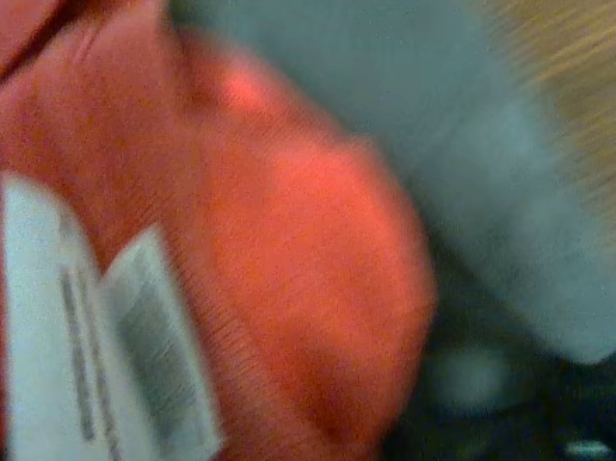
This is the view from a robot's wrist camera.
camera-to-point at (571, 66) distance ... 11.8 centimetres
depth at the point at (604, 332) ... 12.2 centimetres
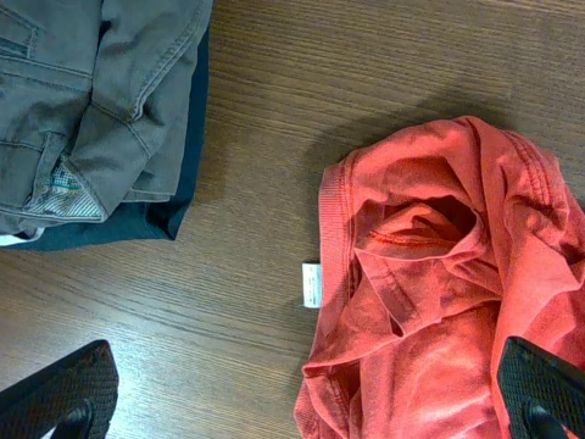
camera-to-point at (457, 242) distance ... 24.1 centimetres
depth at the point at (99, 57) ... 22.3 centimetres
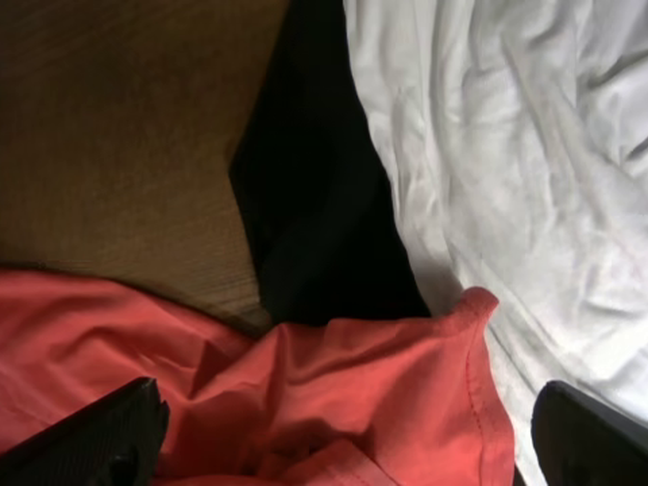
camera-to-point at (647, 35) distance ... 15.1 centimetres
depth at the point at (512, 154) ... 17.2 centimetres
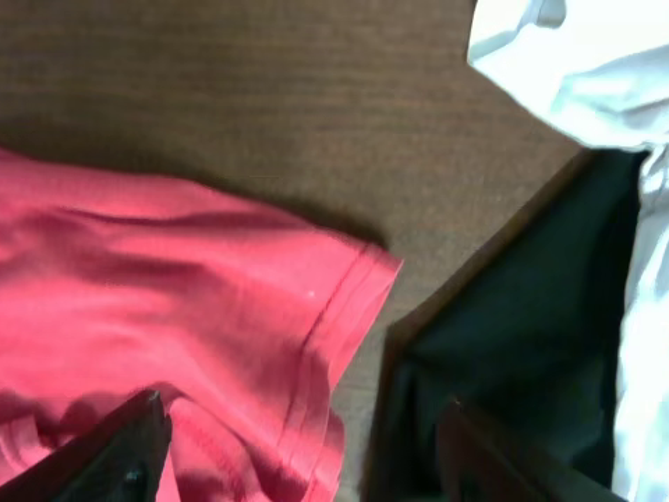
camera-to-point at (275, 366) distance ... 17.2 centimetres
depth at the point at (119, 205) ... 16.7 centimetres
